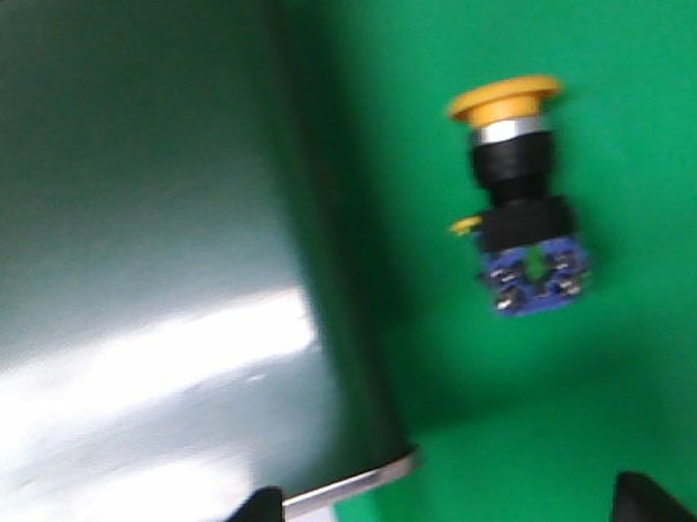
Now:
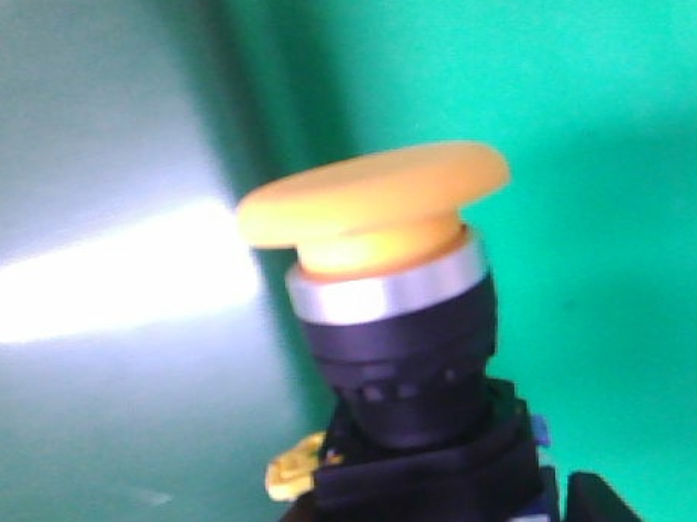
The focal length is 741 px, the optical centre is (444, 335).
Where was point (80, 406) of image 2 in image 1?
[125, 323]
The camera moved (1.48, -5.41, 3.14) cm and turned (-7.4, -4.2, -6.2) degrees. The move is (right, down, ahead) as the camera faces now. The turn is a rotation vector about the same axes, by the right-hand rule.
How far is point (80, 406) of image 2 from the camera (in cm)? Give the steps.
Match in image 1: (125, 323)
Lens distortion: small
Corrected for the turn = (125, 323) rotated by (7.4, 4.2, 6.2) degrees = (192, 197)
Parallax in y = 197 − 406 = -209 px
Pixels from centre = 197 − 335 = -138 px
Depth = (focal length × move down − pixels from centre × move ahead) ÷ parallax = (741 × (-5.41) − (-138) × 3.14) ÷ (-209) = (-4008.81 − (-433.32)) ÷ (-209) = -3575.49 ÷ (-209) = 17.1 cm
